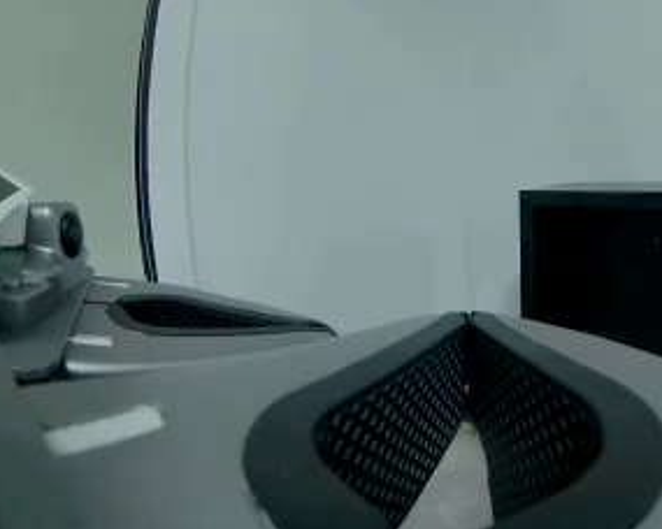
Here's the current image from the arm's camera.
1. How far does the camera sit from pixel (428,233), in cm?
134.0cm
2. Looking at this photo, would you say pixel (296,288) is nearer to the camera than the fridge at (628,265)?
no
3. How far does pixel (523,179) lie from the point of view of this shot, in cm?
104.1cm
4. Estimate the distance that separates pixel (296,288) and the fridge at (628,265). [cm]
94.8cm
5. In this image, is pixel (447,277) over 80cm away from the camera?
yes
